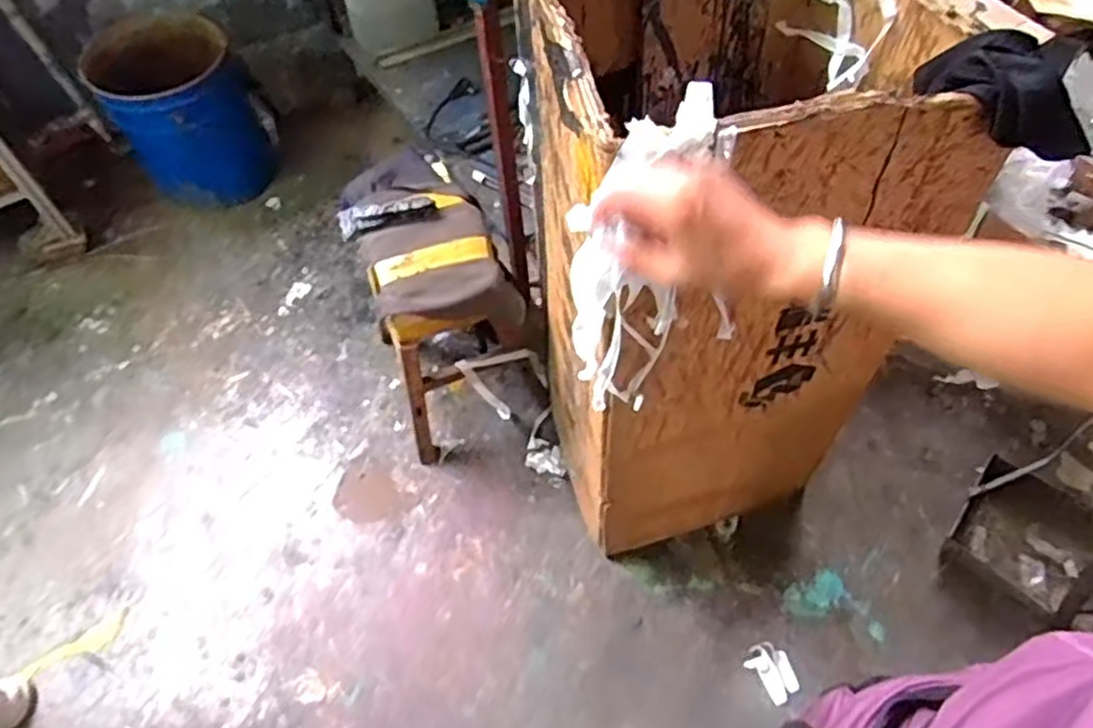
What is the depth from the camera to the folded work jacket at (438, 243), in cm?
123.0
